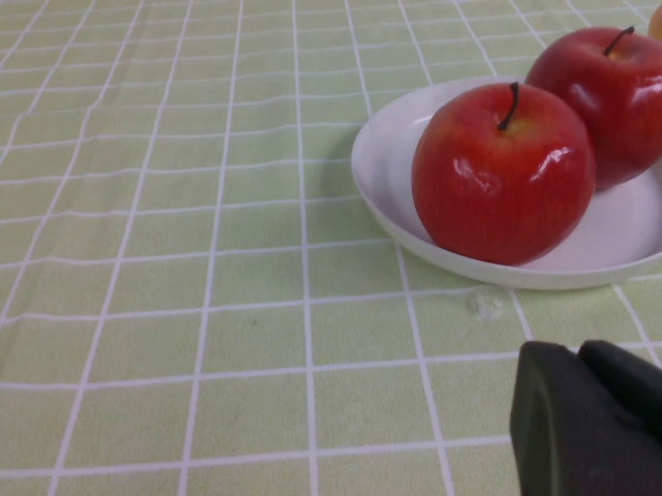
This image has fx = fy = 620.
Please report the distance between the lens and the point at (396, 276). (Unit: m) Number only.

0.309

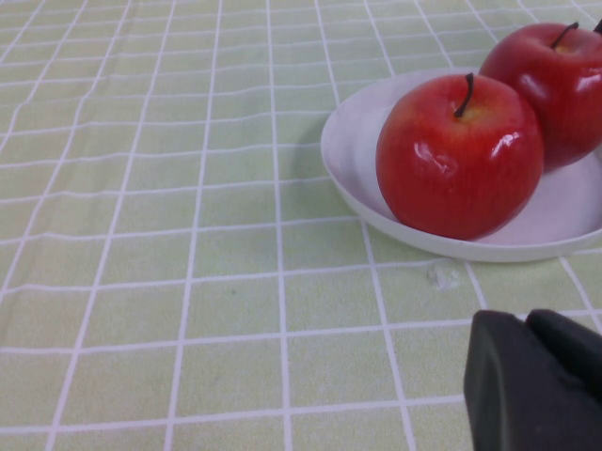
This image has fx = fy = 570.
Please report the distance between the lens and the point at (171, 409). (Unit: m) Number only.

0.245

